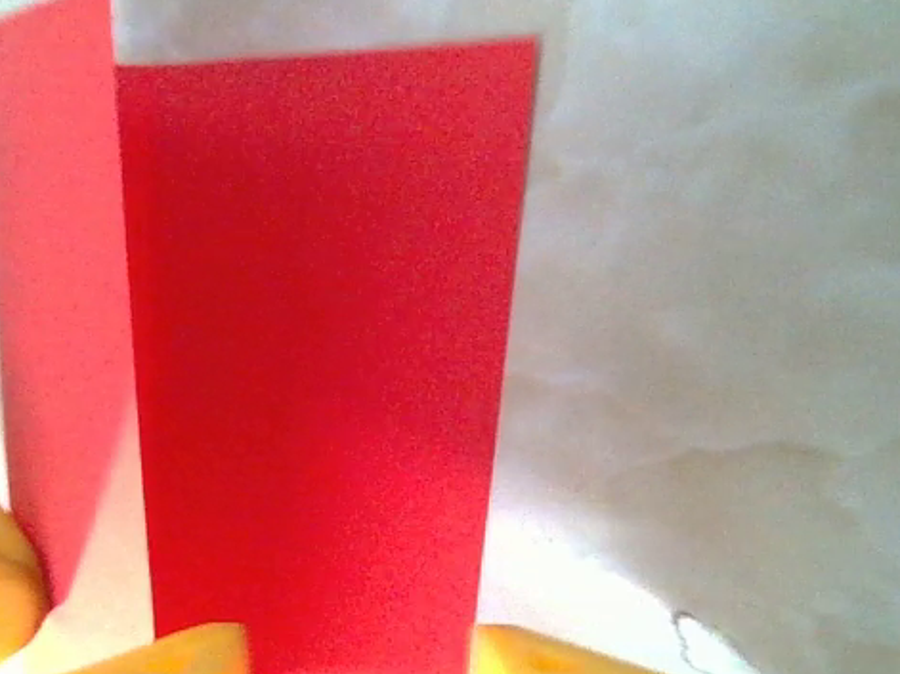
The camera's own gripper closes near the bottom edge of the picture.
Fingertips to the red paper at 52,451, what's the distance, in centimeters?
About 7.6 cm.

